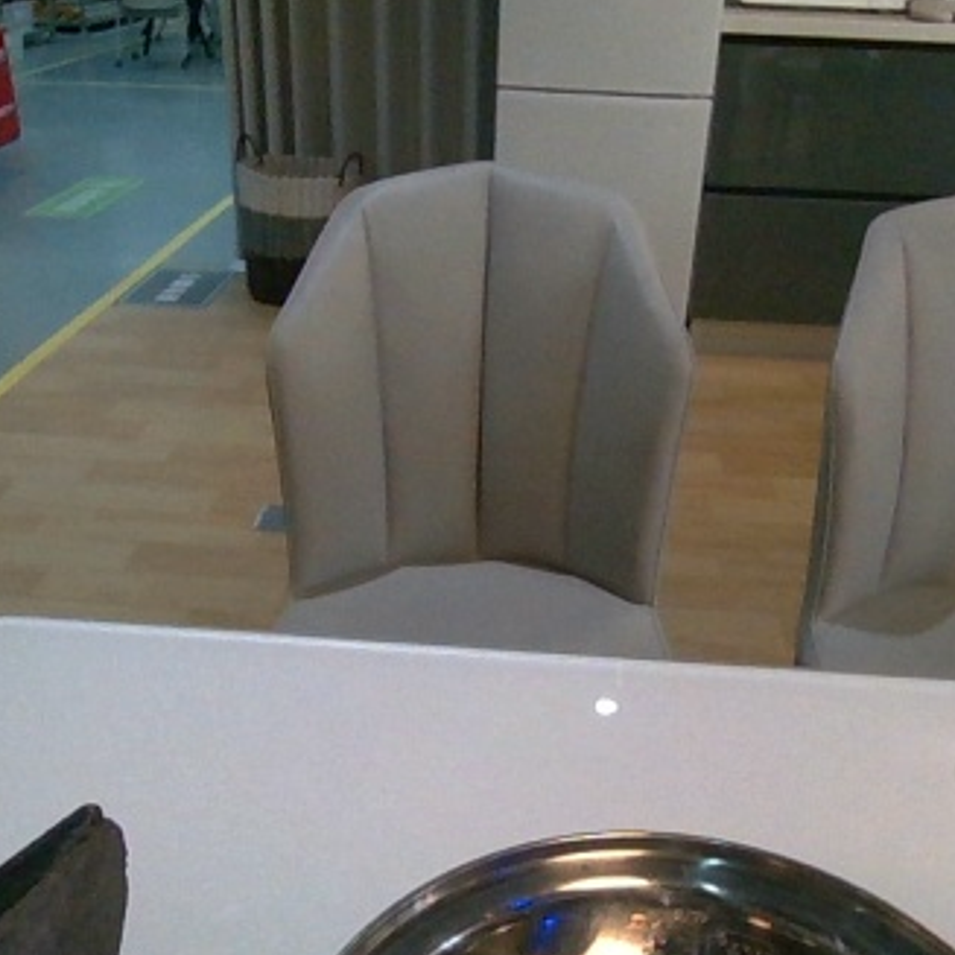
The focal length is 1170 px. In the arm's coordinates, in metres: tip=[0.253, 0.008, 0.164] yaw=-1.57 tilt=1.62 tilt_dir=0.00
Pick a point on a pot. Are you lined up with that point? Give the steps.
Pot: at (728, 857)
Where the gripper would land if lowered straight down: below the image
Gap right in the image ≈ 0.084 m
Gap up in the image ≈ 0.251 m
Image right, in the arm's axes = (cos(yaw), sin(yaw)) = (cos(-1.57), sin(-1.57)) = (0.001, -1.000)
Image up, in the arm's axes = (-sin(yaw), cos(yaw)) = (1.000, 0.001)
Move = gap right · image right + gap up · image up = 0.084 · (0.001, -1.000) + 0.251 · (1.000, 0.001) = (0.251, -0.084) m
New position = tip + move = (0.253, 0.008) + (0.251, -0.084) = (0.504, -0.076) m
Length of the move = √(0.251² + (-0.084)²) = 0.265 m
Lined up (within 0.02 m)? 0.265 ≥ 0.02, so no
